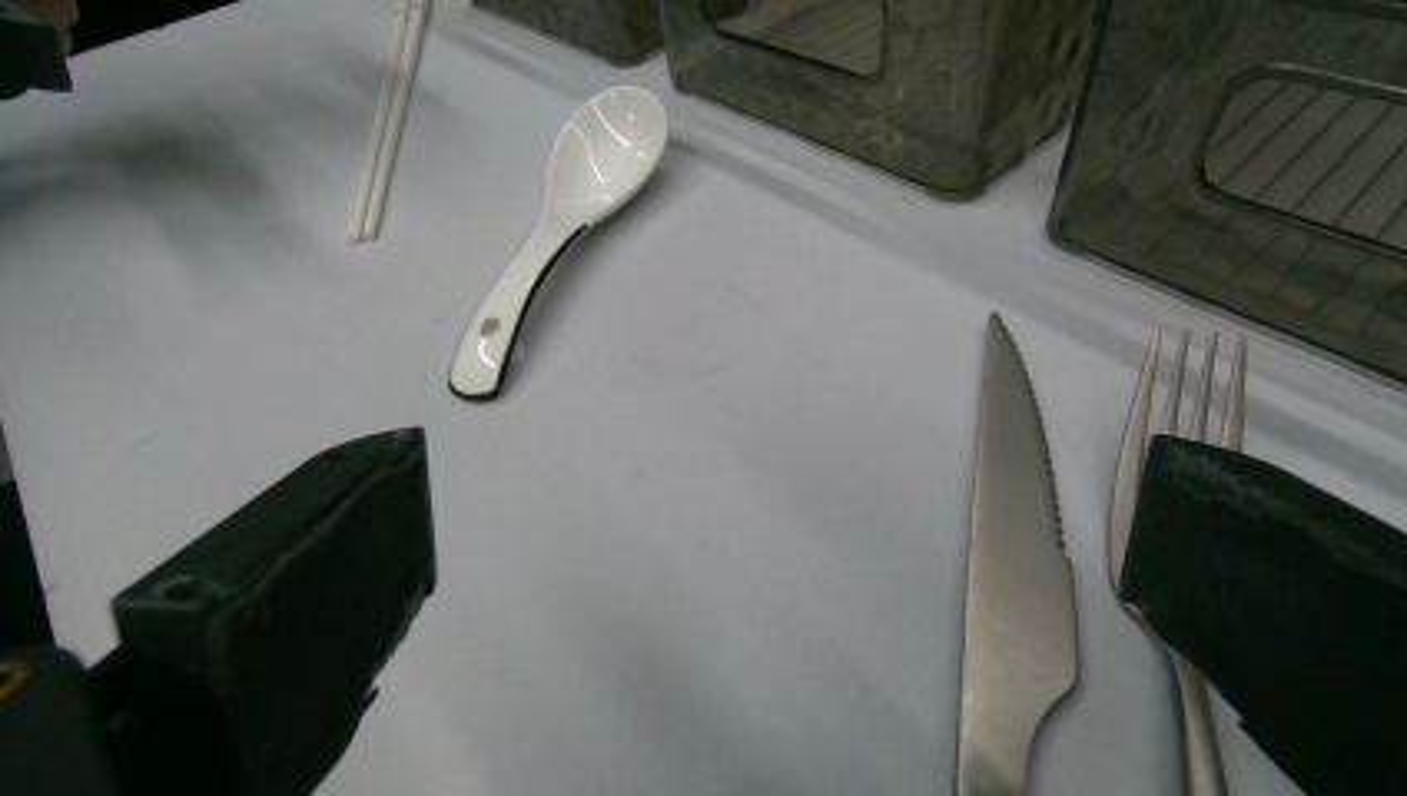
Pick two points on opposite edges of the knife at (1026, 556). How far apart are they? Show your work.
Real span ≈ 1.9 cm
Opposite edges: (972, 553), (1068, 559)
Span in pixels = sqrt((1068 - 972)^2 + (559 - 553)^2) = 96 px
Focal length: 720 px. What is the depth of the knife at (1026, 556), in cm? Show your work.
Depth = focal length * real span / span in pixels = 720 * 1.9 / 96 = 14.2 cm
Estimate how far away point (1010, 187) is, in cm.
23.1
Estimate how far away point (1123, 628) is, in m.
0.138
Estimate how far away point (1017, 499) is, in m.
0.157
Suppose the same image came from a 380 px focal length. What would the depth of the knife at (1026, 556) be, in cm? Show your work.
Depth = focal length * real span / span in pixels = 380 * 1.9 / 96 = 7.5 cm
